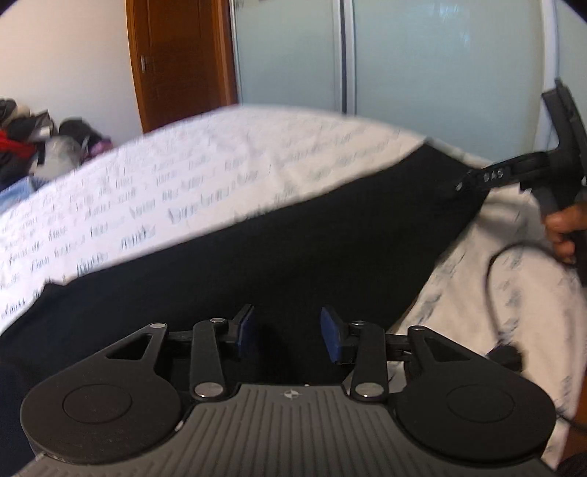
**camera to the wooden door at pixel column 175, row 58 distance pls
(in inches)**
roughly 72.8 in

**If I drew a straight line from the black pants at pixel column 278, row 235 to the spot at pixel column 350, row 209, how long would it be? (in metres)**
roughly 0.070 m

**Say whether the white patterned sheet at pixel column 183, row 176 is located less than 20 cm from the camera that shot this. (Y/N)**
N

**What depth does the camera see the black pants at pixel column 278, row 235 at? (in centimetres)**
roughly 22.0 cm

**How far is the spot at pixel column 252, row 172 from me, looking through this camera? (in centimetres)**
roughly 33.8 cm

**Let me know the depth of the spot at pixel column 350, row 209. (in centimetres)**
roughly 23.9 cm

